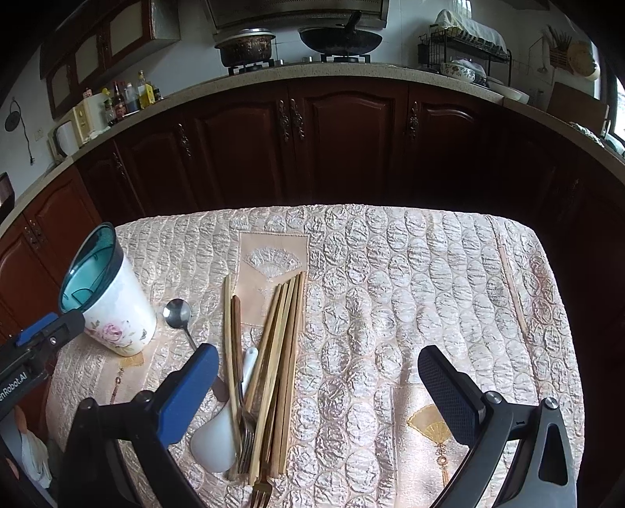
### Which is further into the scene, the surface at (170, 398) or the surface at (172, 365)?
I'd go with the surface at (172, 365).

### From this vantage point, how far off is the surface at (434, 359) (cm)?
8.8cm, roughly.

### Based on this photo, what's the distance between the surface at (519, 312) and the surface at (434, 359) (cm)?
Estimated: 26.8cm.

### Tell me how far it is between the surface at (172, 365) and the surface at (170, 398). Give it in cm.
roughly 22.8cm

